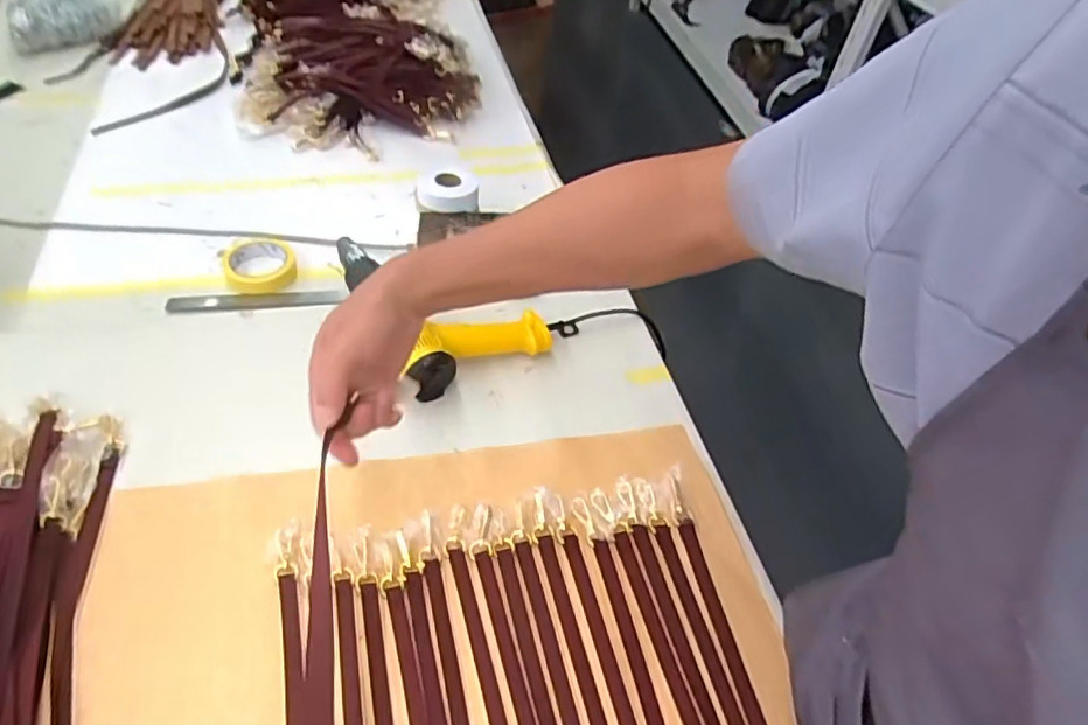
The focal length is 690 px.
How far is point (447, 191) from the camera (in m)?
1.006
